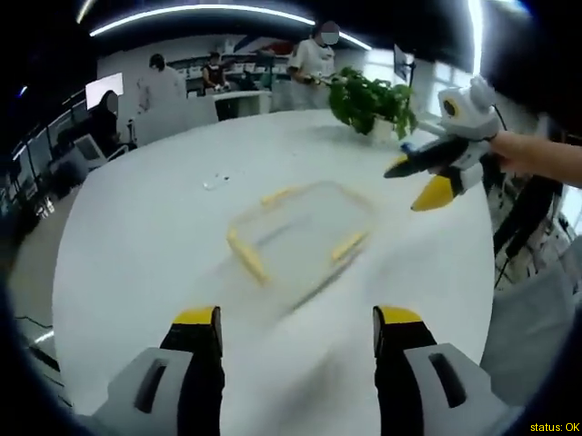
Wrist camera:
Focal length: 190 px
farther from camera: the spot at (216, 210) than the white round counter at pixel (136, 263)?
Yes.

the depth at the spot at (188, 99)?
The depth is 27.4 inches.

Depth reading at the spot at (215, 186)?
Looks like 14.7 inches.

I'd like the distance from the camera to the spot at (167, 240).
Estimated at 10.1 inches.

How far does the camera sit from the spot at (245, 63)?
The camera is 126.2 inches from the spot at (245, 63).

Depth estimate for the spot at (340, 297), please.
Roughly 8.5 inches from the viewpoint.

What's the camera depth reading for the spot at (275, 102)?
Somewhere near 100.0 inches.

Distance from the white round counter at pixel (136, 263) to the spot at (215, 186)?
approx 8.8 inches

